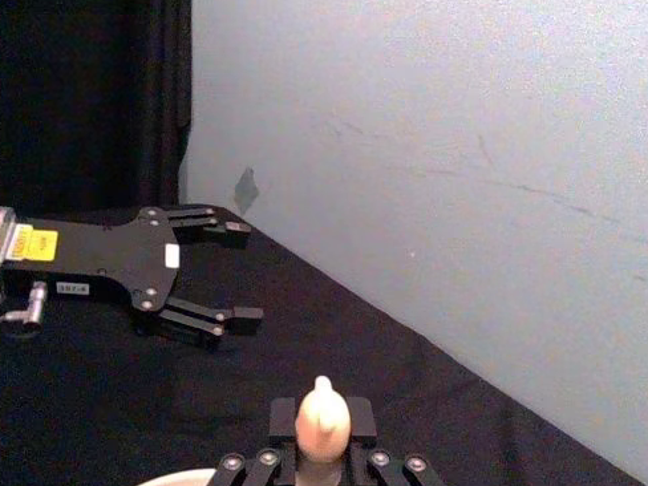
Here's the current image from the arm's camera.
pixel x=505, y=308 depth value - 47.1 cm
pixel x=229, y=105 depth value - 80.4 cm
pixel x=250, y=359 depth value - 45.7 cm
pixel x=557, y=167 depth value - 42.0 cm
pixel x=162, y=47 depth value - 85.4 cm
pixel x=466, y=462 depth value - 37.7 cm
